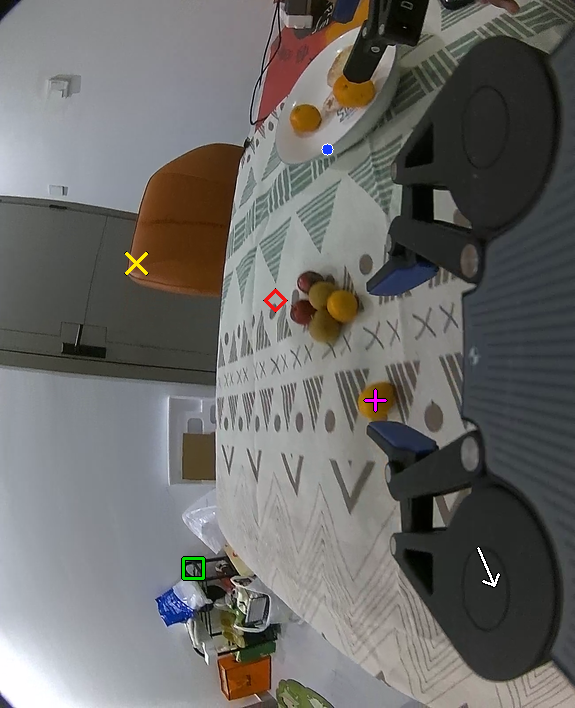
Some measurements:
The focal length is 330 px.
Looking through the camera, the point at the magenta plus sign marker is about twenty-two centimetres away.
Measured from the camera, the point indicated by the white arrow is four centimetres away.
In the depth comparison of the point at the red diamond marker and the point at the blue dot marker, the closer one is the point at the blue dot marker.
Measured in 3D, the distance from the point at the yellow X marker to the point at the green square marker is one hundred sixty-one centimetres.
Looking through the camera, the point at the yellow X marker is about seventy centimetres away.
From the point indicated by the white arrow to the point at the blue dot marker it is thirty-two centimetres.
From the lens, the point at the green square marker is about one hundred forty-nine centimetres away.
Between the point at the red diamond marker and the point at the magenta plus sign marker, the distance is twenty centimetres.
